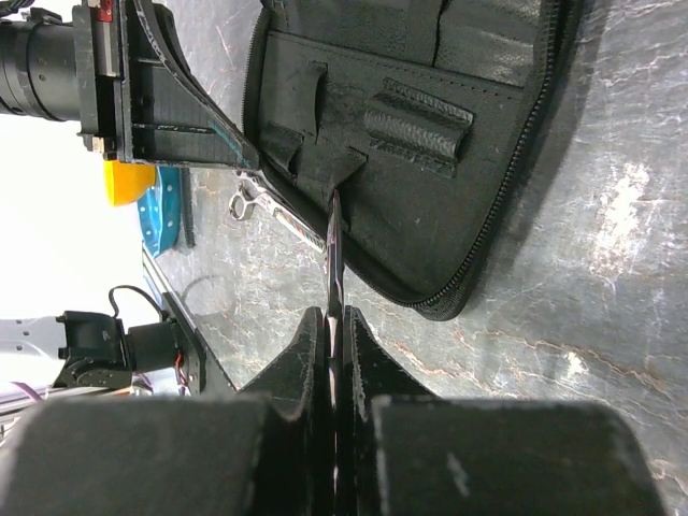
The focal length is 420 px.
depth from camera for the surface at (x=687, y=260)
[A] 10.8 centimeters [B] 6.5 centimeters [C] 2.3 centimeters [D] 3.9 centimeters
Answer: A
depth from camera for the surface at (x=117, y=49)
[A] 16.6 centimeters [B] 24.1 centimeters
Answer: B
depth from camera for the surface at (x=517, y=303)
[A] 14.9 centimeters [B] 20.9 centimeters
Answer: A
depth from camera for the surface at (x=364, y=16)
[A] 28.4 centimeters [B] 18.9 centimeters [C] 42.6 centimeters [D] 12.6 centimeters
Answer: B
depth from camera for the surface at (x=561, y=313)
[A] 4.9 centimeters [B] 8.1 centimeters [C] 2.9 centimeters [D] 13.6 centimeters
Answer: D
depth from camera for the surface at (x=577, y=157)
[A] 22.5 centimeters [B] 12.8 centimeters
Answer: B
